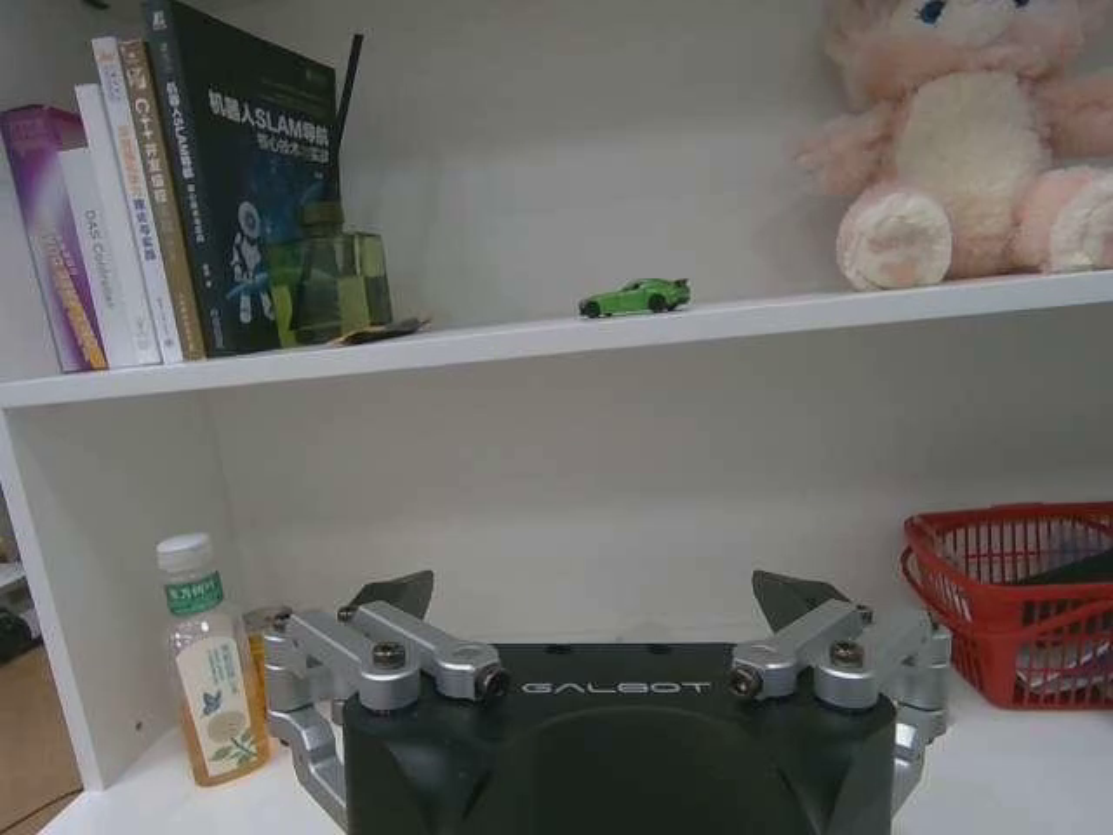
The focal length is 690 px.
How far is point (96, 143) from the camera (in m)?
0.512
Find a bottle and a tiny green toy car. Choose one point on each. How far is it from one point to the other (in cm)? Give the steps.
Bottle: pixel (209, 681), depth ≈ 54.5 cm
Tiny green toy car: pixel (633, 300), depth ≈ 48.9 cm
Gap in the image plane ≈ 44.6 cm
Depth gap = 54.5 − 48.9 = 5.6 cm
Total distance = √(gap in the image plane² + depth gap²) = √(44.6² + 5.6²) = 45.0 cm
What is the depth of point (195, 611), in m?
0.548
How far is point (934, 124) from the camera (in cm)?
50.8
